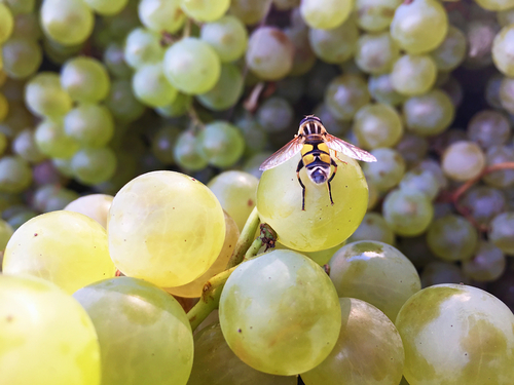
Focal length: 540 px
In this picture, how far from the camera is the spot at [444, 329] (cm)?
8.4 centimeters
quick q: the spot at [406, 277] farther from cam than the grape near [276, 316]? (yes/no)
yes
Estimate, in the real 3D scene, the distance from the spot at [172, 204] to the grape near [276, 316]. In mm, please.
23 millimeters
